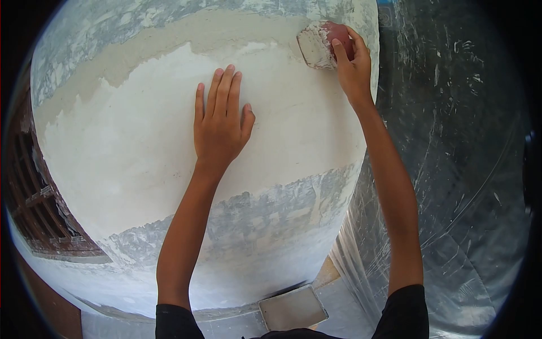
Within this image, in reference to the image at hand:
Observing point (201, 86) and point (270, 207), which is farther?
point (270, 207)

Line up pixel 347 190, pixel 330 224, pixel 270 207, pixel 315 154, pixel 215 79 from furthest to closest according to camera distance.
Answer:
pixel 330 224 > pixel 347 190 > pixel 270 207 > pixel 315 154 > pixel 215 79

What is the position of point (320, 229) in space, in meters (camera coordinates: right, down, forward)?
(0.184, 0.204, 0.596)

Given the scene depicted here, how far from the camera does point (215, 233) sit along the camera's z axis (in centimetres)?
42.8

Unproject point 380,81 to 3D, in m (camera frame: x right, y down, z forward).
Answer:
(0.303, -0.253, 0.356)

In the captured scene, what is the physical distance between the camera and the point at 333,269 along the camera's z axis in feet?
4.682

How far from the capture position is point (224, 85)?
0.231 m

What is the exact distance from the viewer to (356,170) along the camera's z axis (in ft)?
1.586

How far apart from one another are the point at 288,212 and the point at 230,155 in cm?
25.9

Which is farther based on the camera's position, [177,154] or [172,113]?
[177,154]

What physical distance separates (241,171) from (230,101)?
0.155 meters

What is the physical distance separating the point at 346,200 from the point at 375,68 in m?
0.430

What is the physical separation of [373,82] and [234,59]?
1.099ft

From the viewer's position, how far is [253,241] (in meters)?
0.500

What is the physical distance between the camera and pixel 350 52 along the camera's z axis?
224mm

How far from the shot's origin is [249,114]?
10.96 inches

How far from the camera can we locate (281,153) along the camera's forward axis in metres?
0.367

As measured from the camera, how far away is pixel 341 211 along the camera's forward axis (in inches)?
22.80

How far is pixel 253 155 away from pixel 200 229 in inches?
6.94

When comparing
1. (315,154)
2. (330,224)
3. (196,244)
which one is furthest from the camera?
(330,224)

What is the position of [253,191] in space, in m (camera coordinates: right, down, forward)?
(-0.040, 0.042, 0.398)

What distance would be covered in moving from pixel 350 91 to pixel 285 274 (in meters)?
0.807
